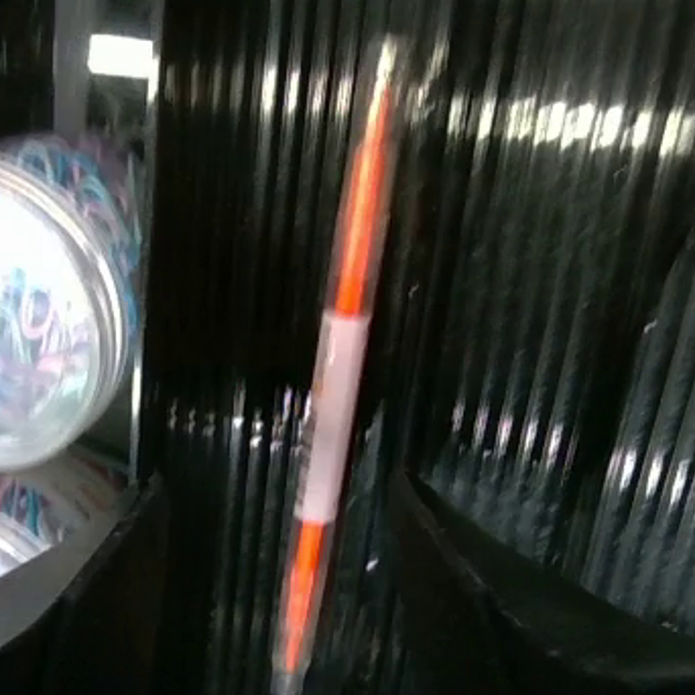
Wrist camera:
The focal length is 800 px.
What forward distance along the gripper's pointing direction separates the fingertips from the orange pen near (362, 218)?
Answer:
That'd be 4.2 centimetres.
to reach the orange pen near (362, 218) do the jaws go right?
Answer:
Yes
